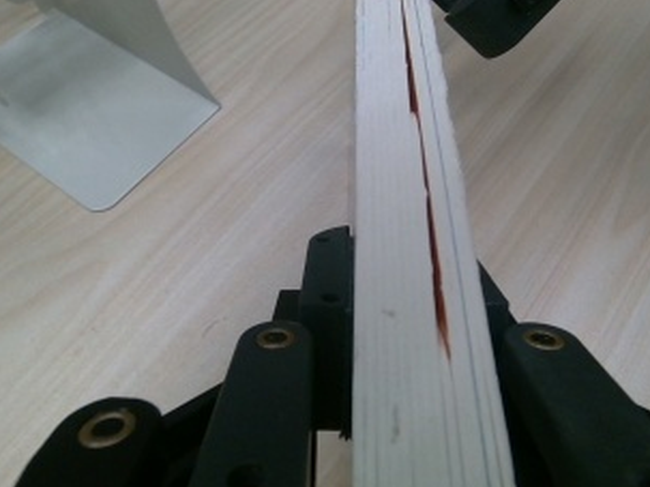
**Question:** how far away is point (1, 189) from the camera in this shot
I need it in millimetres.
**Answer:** Around 229 mm

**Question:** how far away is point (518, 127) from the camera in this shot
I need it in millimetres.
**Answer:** Around 241 mm

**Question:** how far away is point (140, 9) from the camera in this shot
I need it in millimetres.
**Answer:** Around 227 mm

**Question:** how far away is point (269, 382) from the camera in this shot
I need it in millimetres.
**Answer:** Around 66 mm

